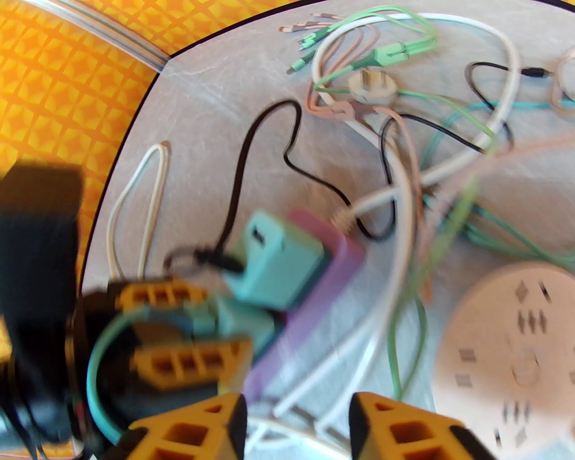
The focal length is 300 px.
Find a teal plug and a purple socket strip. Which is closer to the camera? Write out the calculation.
Teal plug: pixel (282, 258), depth: about 13.7 cm
Purple socket strip: pixel (348, 253), depth: about 17.0 cm
Compare the depths: 13.7 < 17.0
Closer: teal plug
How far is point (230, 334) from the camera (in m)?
0.139
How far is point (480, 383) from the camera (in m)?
0.109
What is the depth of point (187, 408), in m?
0.072
